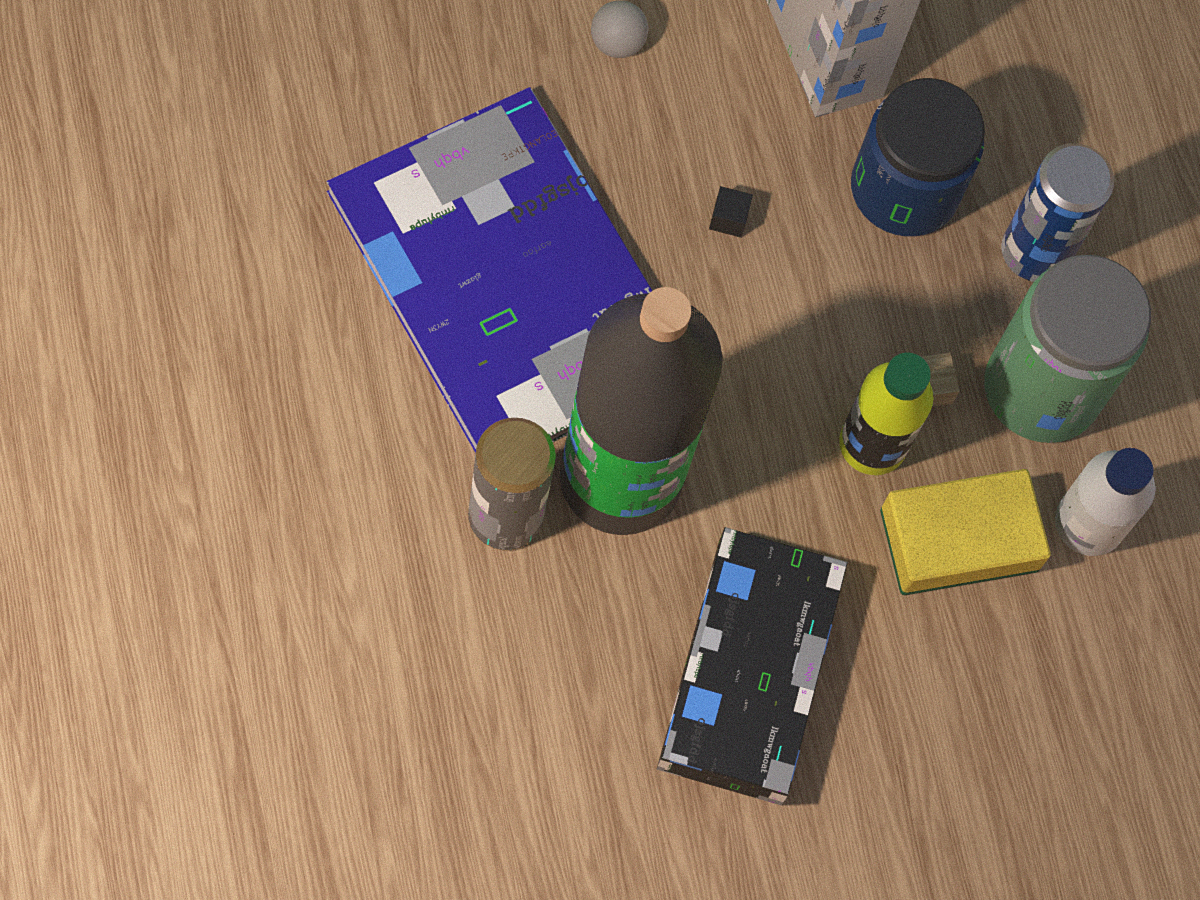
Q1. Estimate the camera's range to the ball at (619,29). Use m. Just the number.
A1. 2.13

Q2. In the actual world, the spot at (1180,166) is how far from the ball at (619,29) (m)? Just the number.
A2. 0.44

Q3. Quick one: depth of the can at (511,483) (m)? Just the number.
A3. 1.90

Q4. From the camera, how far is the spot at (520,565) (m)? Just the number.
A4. 2.02

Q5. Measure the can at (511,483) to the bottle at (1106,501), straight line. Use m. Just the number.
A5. 0.41

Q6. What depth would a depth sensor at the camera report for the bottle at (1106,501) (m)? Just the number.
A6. 1.98

